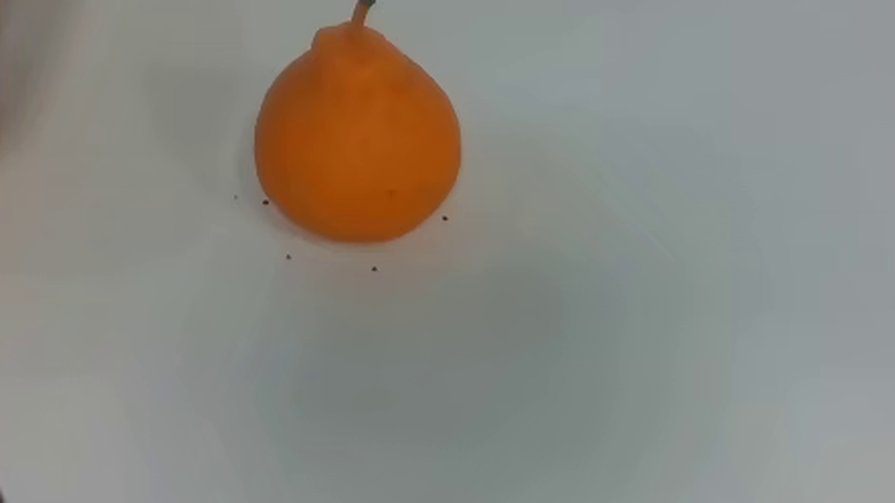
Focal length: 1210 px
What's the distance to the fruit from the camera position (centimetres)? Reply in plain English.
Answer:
It's about 45.5 cm away.
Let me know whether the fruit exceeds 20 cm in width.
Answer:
no
